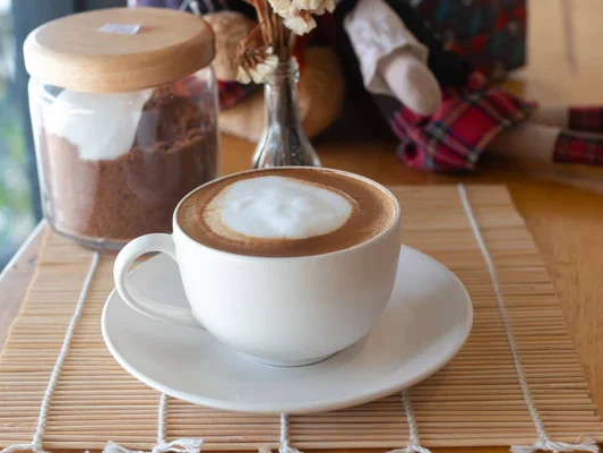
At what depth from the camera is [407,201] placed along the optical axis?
0.81 meters

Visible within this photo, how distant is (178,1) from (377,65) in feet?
0.80

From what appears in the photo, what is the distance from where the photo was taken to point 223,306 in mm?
474

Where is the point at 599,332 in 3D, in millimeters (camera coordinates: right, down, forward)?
(217, 77, 595)

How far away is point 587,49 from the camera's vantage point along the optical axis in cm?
128

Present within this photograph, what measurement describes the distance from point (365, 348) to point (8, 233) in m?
1.09

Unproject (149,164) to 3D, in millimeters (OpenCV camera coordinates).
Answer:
(-126, -51, 668)

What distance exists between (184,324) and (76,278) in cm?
19

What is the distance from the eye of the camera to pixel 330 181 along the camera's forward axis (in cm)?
55

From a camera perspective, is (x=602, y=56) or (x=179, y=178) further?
(x=602, y=56)

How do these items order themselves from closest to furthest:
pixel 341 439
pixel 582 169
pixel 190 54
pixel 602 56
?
pixel 341 439 < pixel 190 54 < pixel 582 169 < pixel 602 56

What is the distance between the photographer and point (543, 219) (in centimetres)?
79

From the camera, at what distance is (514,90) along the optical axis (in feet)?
3.66

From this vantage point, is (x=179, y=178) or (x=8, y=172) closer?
(x=179, y=178)

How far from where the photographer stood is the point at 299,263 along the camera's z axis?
0.45 metres

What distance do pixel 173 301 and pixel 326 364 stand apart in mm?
130

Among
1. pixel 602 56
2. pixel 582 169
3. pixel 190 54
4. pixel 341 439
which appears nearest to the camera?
pixel 341 439

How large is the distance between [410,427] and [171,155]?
318 mm

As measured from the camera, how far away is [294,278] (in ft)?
1.48

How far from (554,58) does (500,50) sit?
0.64ft

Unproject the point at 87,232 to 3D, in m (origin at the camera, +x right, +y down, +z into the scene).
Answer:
(-0.18, 0.01, 0.70)

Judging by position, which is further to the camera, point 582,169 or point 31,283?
point 582,169

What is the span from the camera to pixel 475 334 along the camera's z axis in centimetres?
58
